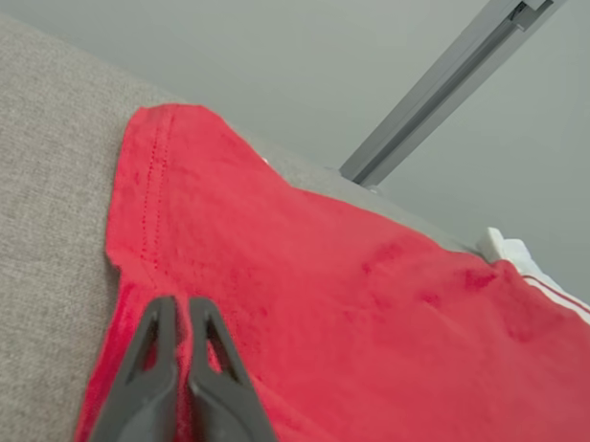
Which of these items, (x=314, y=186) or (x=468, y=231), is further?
(x=468, y=231)

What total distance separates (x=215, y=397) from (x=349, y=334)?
9.6cm

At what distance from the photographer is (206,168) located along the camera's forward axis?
0.180 metres

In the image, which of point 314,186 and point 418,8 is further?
point 418,8

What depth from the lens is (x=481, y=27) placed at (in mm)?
526

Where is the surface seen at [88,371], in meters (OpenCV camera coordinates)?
(-0.049, 0.036, 0.105)

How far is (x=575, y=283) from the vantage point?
0.806m

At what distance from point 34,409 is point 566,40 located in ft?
1.993

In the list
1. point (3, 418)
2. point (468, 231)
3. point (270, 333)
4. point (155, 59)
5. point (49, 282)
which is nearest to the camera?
point (3, 418)

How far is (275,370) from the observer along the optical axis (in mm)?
134

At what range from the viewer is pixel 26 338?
10.1 centimetres

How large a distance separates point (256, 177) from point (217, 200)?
0.032 meters

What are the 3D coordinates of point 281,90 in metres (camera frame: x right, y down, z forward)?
(-0.017, -0.143, 0.536)

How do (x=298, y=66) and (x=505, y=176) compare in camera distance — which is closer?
(x=298, y=66)

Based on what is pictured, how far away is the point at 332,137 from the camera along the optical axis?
1.931 ft

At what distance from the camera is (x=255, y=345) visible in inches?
5.30

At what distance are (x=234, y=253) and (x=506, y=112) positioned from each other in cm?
52.9

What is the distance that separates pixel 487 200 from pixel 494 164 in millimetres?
58

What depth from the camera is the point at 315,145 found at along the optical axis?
1.944 feet

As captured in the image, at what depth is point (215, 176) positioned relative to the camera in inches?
7.07

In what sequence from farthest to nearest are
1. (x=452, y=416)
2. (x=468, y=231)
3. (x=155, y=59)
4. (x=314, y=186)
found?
(x=468, y=231) > (x=155, y=59) > (x=314, y=186) > (x=452, y=416)

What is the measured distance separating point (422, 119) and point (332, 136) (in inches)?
4.01

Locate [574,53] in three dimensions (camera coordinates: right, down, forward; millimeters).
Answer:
(284, -174, 562)
